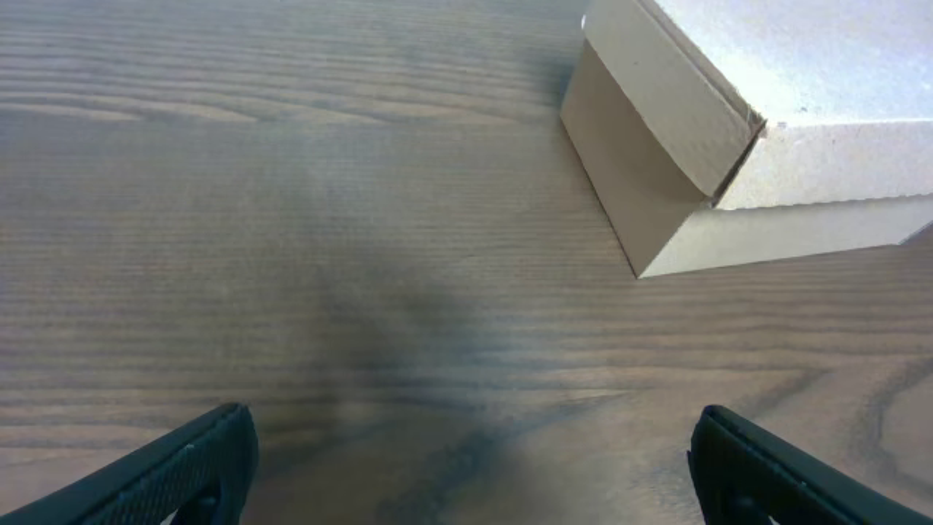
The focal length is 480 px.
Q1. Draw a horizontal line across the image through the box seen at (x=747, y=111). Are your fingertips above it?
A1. no

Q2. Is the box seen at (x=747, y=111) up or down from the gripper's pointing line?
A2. up

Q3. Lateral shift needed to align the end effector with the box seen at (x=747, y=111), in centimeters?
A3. 10.1 cm to the right

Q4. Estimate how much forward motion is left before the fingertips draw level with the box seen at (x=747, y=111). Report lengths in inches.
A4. 4.2 in

